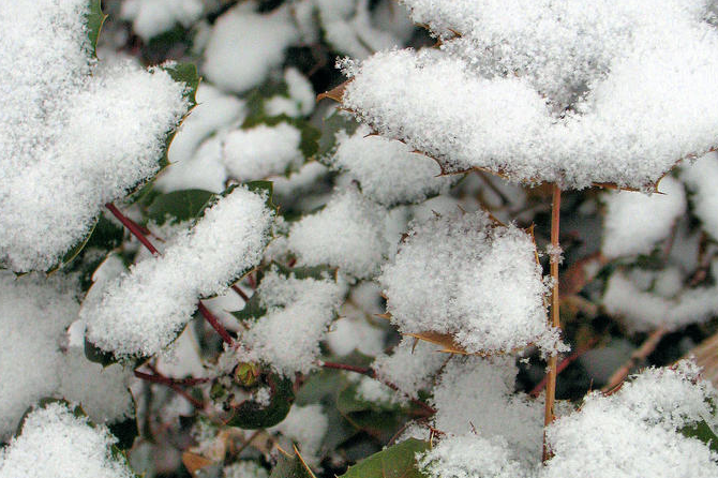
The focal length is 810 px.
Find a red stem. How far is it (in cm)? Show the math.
Position in the image: (155, 253)
Edge pixels: (110, 204), (233, 344)
Apparent span = sqrt((233 - 110)^2 + (344 - 204)^2) = 186 px
True span: about 5.0 cm
Depth = focal length * true span / apparent span = 810 * 5.0 / 186 = 21.8 cm
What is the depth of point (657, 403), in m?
0.185
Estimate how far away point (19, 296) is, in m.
0.229
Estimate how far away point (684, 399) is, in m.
0.184
